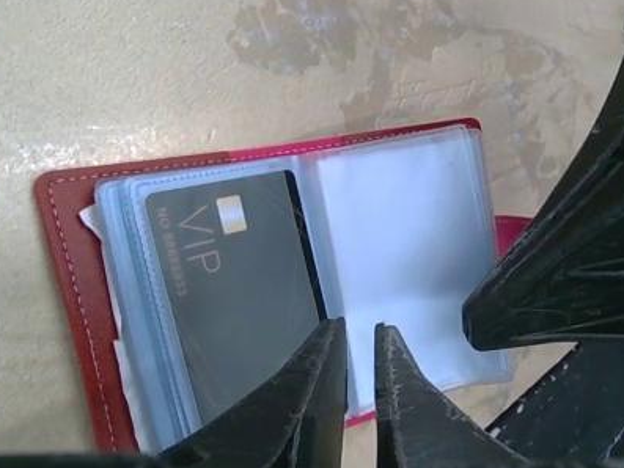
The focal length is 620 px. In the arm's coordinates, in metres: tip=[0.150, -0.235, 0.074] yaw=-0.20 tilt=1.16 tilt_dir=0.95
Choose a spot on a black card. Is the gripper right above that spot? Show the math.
Black card: at (233, 247)
Where the gripper would land: (249, 335)
Offset right in the picture ~ -0.007 m
Offset up in the picture ~ 0.025 m
Picture right, in the arm's axes = (cos(yaw), sin(yaw)) = (cos(-0.20), sin(-0.20)) = (0.980, -0.199)
Picture up, in the arm's axes = (-sin(yaw), cos(yaw)) = (0.199, 0.980)
Move = offset right * picture right + offset up * picture up = -0.007 * (0.980, -0.199) + 0.025 * (0.199, 0.980) = (-0.002, 0.026) m
Target = tip + move = (0.150, -0.235) + (-0.002, 0.026) = (0.148, -0.209) m
Distance to move = sqrt((-0.002)**2 + 0.026**2) = 0.026 m
Lined up (within 0.02 m)? 0.026 >= 0.02, so no
